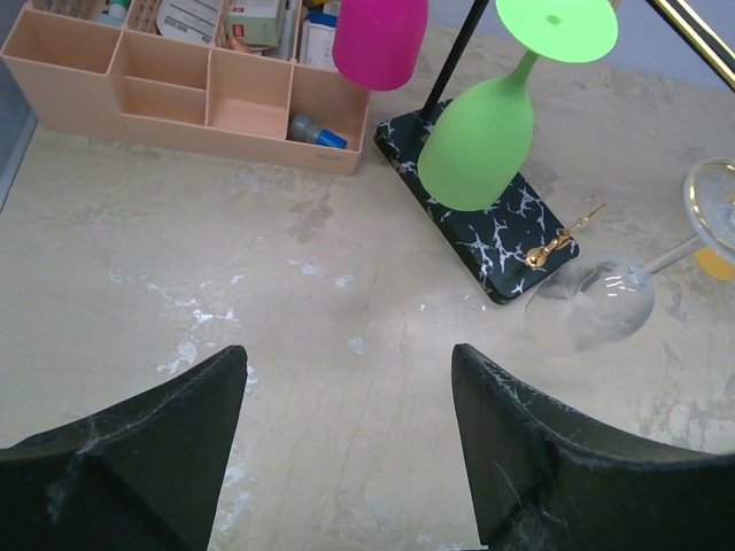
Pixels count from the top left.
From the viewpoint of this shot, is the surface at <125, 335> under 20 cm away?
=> No.
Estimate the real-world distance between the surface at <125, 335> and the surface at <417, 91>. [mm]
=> Best guess: 470 mm.
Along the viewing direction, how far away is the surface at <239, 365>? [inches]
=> It's about 6 in away.
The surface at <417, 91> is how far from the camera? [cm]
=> Maybe 61 cm.
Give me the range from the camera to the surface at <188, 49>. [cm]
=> I'd say 43 cm.
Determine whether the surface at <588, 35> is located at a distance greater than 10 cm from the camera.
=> Yes.
